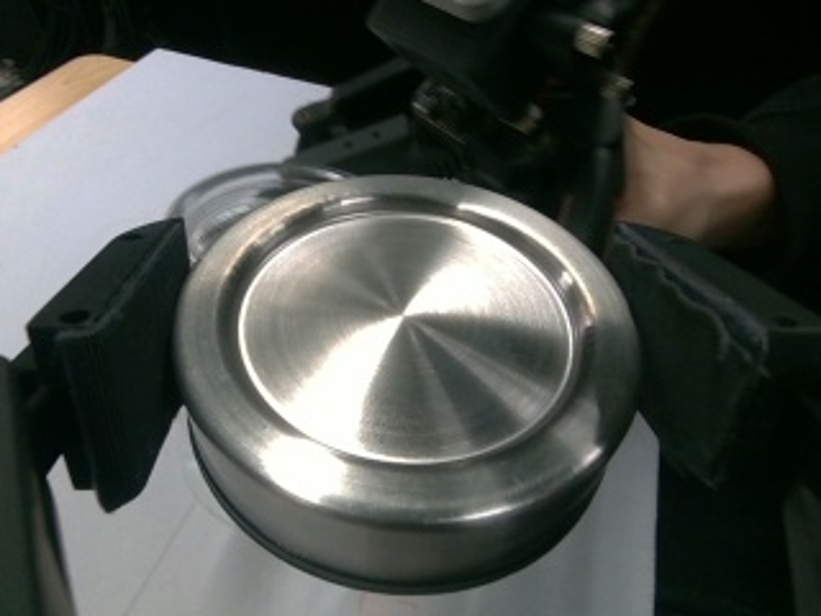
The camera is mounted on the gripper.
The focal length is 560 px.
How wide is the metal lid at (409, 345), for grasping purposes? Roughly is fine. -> About 6 centimetres.
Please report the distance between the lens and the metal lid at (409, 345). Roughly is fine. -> About 9 centimetres.
